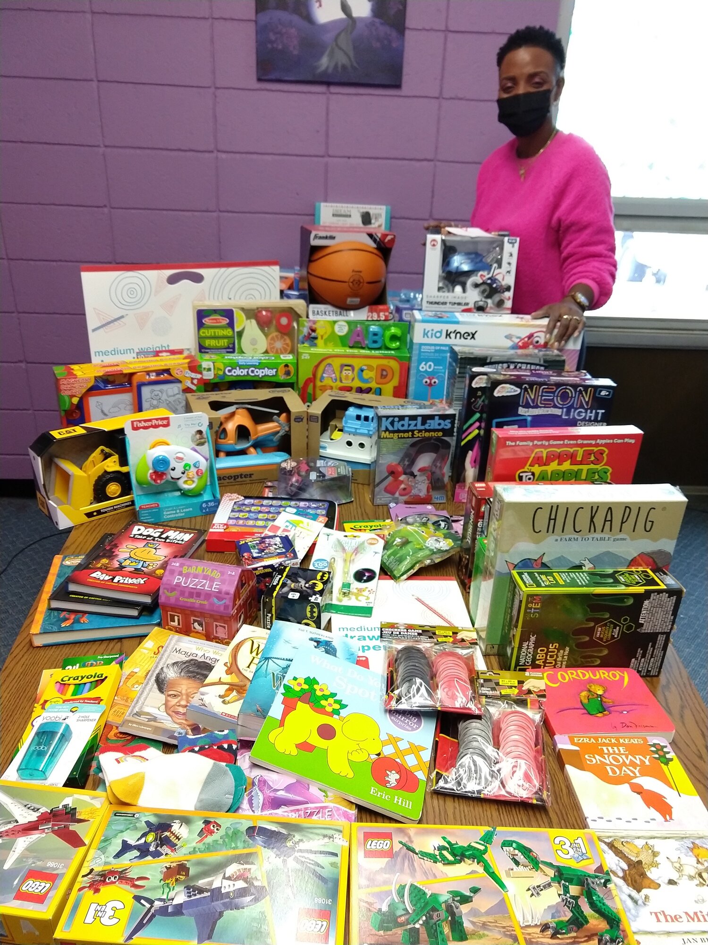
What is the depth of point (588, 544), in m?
1.063
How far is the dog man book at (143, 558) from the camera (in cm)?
124.2
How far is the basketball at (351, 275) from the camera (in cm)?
192.6
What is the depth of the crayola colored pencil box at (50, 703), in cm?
98.4
